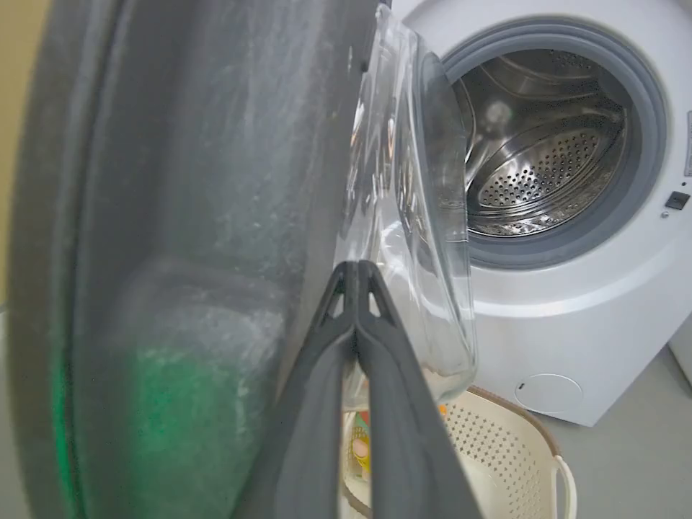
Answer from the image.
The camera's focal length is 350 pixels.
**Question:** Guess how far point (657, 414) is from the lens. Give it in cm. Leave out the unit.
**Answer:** 70

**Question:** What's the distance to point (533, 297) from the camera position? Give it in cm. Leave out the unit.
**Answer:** 55

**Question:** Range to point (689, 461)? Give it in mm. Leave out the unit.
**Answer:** 618

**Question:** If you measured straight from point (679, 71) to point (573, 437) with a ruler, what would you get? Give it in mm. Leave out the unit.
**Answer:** 638

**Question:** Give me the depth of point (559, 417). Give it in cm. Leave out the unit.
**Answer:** 65

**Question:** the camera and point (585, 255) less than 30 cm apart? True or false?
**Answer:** false

